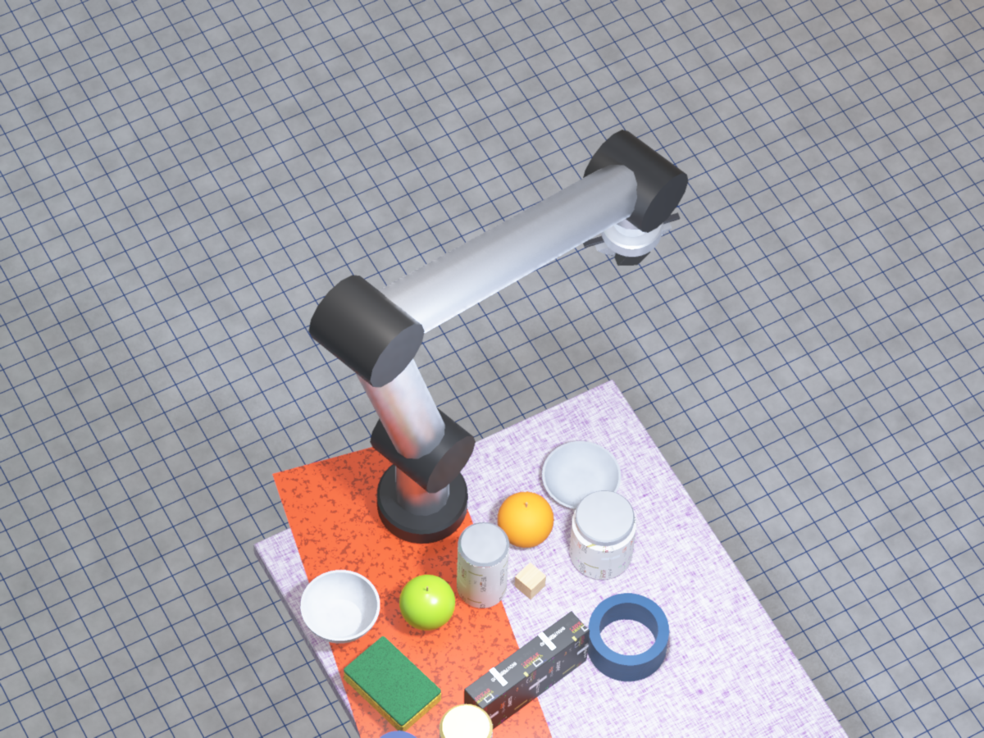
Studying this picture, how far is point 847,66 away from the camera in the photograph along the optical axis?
5699 mm

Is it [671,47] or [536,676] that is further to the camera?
[671,47]

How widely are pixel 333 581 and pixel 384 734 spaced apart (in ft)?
0.745

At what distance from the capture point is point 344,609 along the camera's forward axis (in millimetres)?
4146

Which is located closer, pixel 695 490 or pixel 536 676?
pixel 536 676

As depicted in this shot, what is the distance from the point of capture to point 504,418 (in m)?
5.296

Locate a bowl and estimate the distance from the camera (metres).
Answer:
[340,606], 4.148 metres

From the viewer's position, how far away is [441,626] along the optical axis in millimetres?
4112

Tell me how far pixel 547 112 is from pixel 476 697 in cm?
186.0

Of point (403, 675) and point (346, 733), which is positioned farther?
point (346, 733)

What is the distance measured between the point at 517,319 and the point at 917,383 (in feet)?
2.248

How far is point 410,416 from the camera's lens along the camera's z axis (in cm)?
391.1

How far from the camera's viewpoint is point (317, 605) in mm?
4141

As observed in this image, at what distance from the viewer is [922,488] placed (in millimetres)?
5244

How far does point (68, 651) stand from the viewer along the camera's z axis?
5051mm

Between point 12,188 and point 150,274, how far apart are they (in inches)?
12.01

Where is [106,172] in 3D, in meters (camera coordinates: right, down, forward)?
(-0.674, -0.343, 5.542)

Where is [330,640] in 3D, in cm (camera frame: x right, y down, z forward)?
(-20.7, 34.9, 408.3)

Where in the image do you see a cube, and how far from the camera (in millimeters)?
(530, 580), 4146 millimeters
